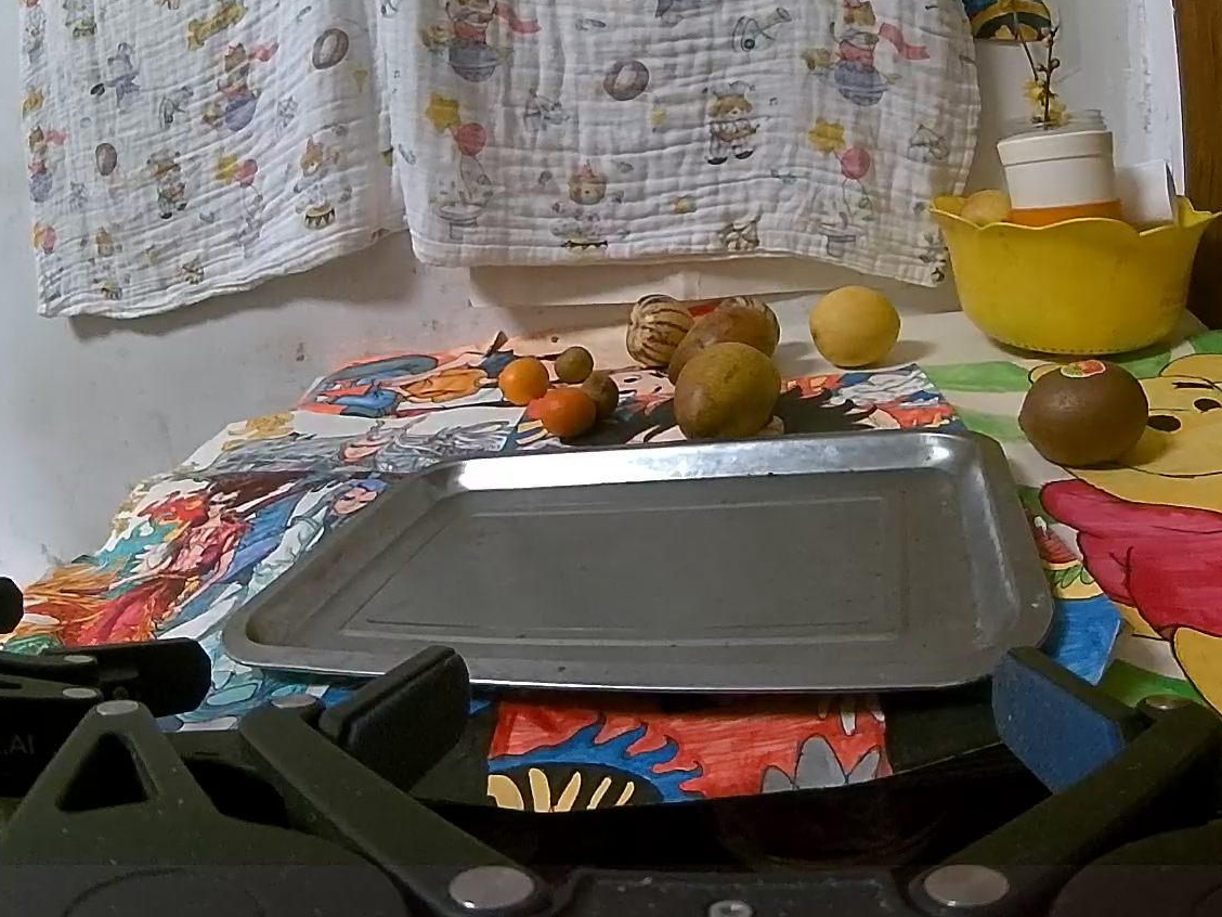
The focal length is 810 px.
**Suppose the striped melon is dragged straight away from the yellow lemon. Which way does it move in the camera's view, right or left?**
Left.

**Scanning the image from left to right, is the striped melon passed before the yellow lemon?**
Yes.

